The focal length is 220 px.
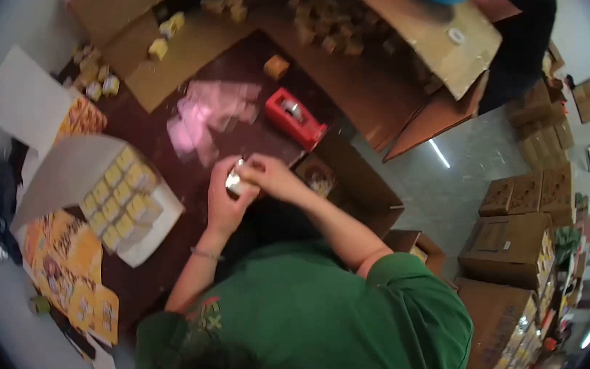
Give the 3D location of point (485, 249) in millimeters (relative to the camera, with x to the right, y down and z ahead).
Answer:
(1193, 439, 982)

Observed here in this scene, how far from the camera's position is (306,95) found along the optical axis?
576 millimetres

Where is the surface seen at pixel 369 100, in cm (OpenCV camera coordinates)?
(20.5, -22.9, 56.2)

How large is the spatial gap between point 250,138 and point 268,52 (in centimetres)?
26.0

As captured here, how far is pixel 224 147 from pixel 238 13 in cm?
43.0

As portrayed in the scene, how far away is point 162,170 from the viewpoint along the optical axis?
1.532 ft

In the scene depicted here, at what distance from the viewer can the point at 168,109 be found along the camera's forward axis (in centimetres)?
49.3

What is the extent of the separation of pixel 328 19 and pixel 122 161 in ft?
2.279

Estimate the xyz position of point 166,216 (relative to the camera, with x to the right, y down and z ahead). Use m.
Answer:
(-0.292, 0.077, 0.446)

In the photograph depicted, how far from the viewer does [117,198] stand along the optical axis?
1.206ft

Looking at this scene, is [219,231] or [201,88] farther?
[201,88]

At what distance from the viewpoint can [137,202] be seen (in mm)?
379

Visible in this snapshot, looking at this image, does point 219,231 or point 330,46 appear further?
point 330,46

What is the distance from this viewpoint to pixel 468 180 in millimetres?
1473

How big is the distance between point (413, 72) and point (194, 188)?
2.416 feet

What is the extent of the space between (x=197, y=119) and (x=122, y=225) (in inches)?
12.29

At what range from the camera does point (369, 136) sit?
22.18 inches

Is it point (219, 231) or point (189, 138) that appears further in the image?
point (189, 138)

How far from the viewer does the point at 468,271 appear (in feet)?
3.337

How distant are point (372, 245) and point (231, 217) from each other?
11.00 inches

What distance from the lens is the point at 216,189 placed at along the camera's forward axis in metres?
0.368
